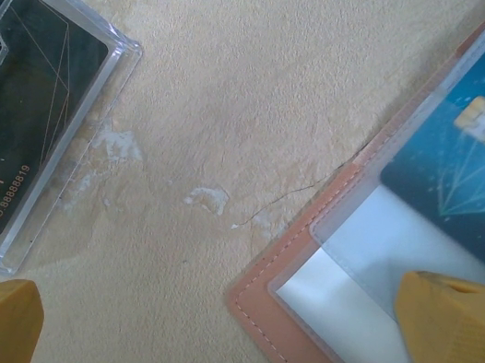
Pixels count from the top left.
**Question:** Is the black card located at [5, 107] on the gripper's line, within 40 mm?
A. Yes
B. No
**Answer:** B

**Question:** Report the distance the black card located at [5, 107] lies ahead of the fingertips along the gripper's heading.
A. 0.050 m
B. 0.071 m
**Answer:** A

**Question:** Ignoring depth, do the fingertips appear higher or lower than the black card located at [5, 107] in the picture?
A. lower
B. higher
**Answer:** A

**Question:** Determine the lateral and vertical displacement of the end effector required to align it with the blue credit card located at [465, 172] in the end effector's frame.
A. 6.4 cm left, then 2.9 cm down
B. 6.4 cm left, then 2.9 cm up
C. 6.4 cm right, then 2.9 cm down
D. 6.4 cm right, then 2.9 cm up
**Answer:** D

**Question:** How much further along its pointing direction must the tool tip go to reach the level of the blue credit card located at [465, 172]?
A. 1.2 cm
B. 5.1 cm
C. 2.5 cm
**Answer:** A

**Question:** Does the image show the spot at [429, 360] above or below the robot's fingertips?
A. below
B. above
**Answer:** A

